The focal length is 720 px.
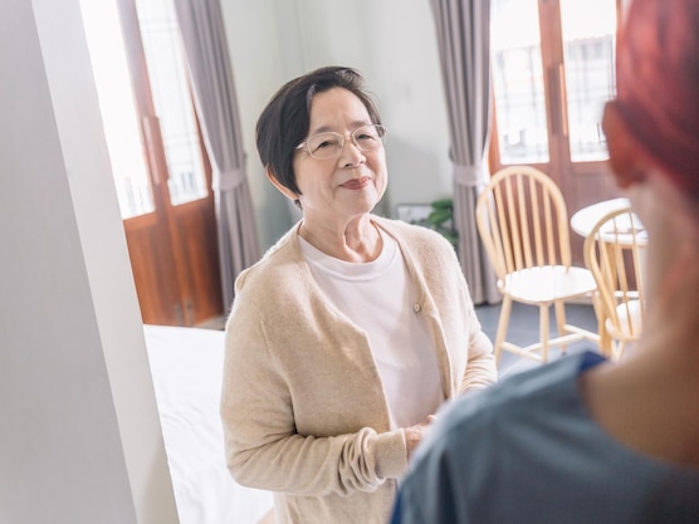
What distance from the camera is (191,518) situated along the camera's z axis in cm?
171

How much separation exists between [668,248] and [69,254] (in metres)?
0.86

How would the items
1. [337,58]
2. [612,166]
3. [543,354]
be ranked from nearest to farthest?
[612,166], [543,354], [337,58]

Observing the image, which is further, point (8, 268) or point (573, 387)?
point (8, 268)

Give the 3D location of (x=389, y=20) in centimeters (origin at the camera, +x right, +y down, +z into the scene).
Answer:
(26, -157, 468)

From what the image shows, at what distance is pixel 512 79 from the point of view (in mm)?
4384

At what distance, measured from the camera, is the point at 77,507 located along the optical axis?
1.18 meters

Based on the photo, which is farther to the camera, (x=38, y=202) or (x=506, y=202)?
(x=506, y=202)

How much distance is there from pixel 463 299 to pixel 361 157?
33 centimetres

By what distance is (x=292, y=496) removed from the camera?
1.15 m

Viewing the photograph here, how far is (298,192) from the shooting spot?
1186 mm

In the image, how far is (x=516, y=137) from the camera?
447 cm

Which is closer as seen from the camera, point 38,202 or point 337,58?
point 38,202

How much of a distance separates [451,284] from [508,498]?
2.86 ft

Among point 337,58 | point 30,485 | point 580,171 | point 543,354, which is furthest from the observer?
point 337,58

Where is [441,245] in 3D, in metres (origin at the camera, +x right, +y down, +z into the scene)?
(0.16, -0.03, 1.28)

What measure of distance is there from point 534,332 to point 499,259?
2.67 ft

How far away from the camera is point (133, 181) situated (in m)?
4.15

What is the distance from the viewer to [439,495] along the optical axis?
0.40 metres

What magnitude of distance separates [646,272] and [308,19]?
4970 mm

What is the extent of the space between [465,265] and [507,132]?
88cm

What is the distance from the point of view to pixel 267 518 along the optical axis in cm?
176

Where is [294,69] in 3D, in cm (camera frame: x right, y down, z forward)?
(-38, -135, 509)
